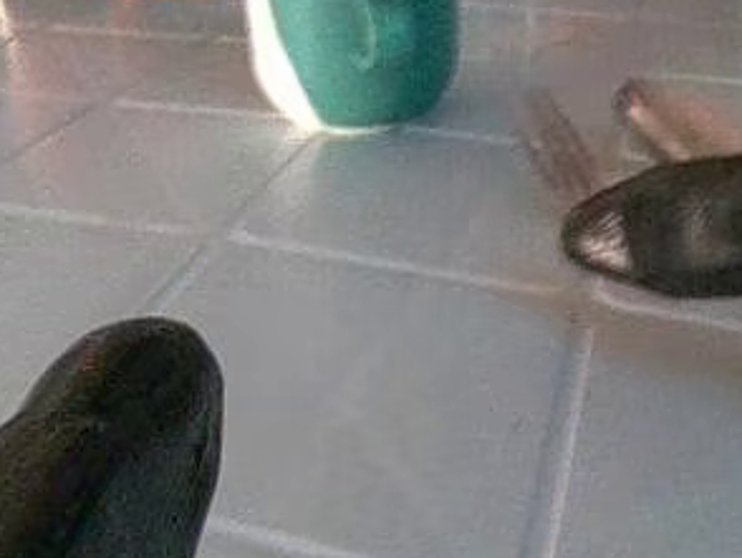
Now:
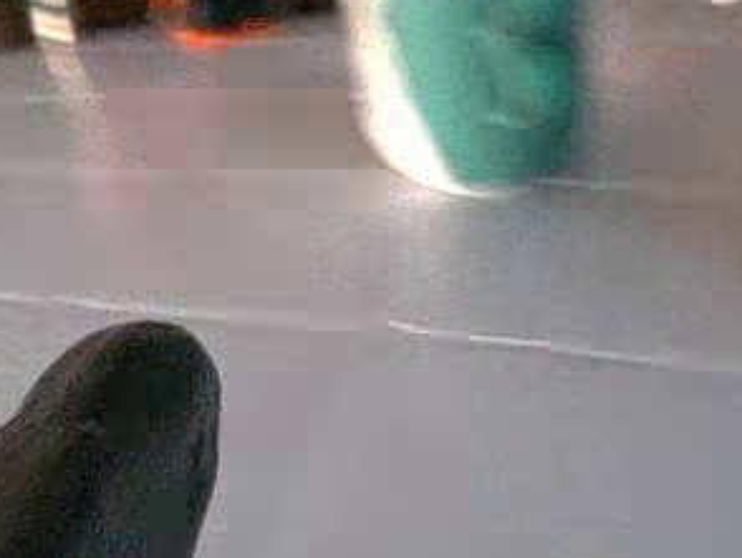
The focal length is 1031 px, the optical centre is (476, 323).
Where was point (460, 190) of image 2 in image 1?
[324, 127]
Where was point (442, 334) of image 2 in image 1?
[282, 246]
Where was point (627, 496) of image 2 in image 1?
[398, 376]
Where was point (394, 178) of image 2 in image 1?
[275, 114]
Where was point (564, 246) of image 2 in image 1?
[409, 181]
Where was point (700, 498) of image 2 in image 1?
[457, 381]
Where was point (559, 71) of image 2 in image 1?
[419, 25]
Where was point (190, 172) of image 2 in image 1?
[92, 99]
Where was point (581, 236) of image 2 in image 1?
[427, 174]
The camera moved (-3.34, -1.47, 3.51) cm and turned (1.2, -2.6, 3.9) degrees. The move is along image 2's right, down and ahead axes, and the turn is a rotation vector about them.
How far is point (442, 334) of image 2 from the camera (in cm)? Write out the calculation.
Same point in image 1: (282, 246)
Lens distortion: small
With the camera's turn undone = (282, 246) rotated by (-1.2, 2.6, -3.9) degrees = (326, 280)
Shift in x = 326 − 442 = -116 px
Pixels from centre = 326 − 476 = -150 px
Depth = (focal length × move right − pixels from centre × move ahead) / shift = (1031 × (-3.34) − (-150) × 3.51) / (-116) = (-3443.54 − (-526.5)) / (-116) = -2917.04 / (-116) = 25.1 cm
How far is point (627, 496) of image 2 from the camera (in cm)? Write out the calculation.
Same point in image 1: (398, 376)
Lens distortion: small
With the camera's turn undone = (398, 376) rotated by (-1.2, 2.6, -3.9) degrees = (449, 401)
Shift in x = 449 − 627 = -178 px
Pixels from centre = 449 − 476 = -27 px
Depth = (focal length × move right − pixels from centre × move ahead) / shift = (1031 × (-3.34) − (-27) × 3.51) / (-178) = (-3443.54 − (-94.77)) / (-178) = -3348.77 / (-178) = 18.8 cm
